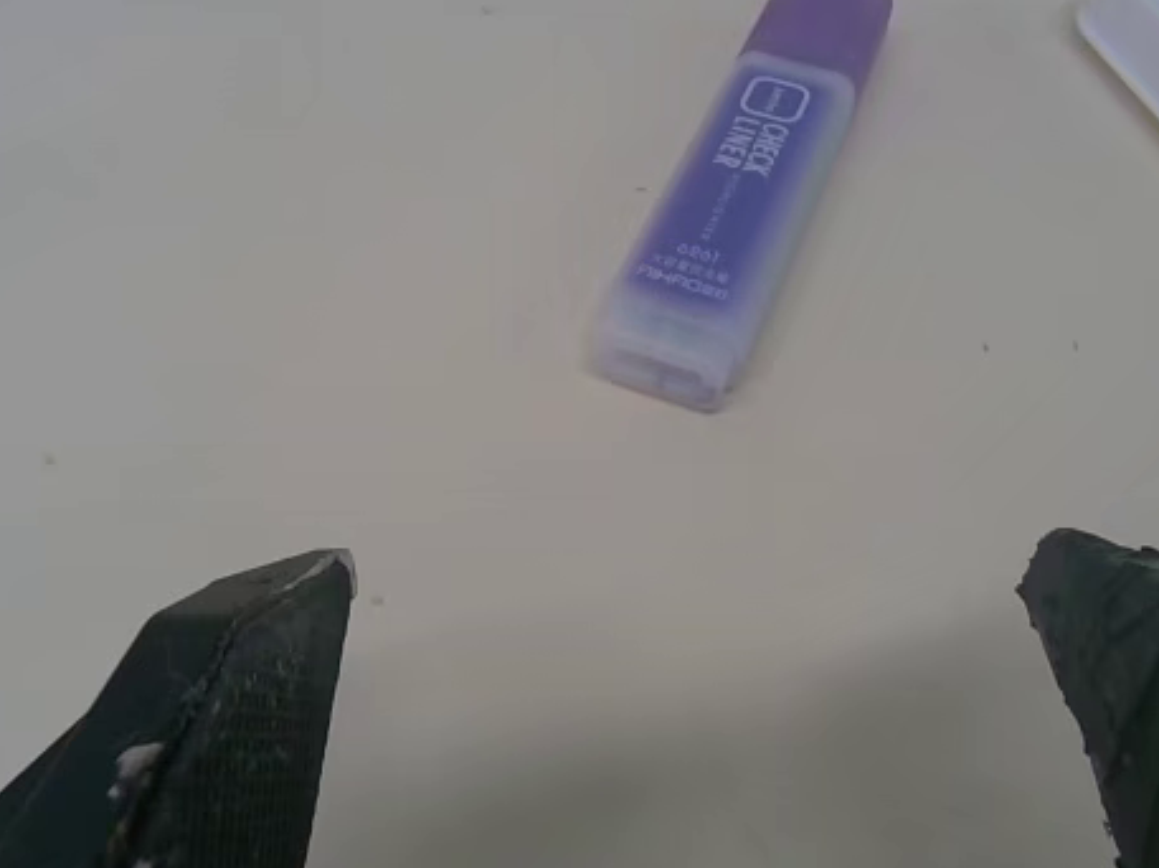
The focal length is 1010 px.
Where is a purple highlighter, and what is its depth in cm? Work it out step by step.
Pixel: (744, 186)
Edge pixels: (688, 149), (813, 212)
Span in the image = sqrt((813 - 688)^2 + (212 - 149)^2) = 140 px
Actual span: about 2.5 cm
Distance = focal length * actual span / span in the image = 1010 * 2.5 / 140 = 18.0 cm
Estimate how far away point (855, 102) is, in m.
0.199
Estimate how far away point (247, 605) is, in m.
0.079
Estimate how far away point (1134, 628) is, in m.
0.084
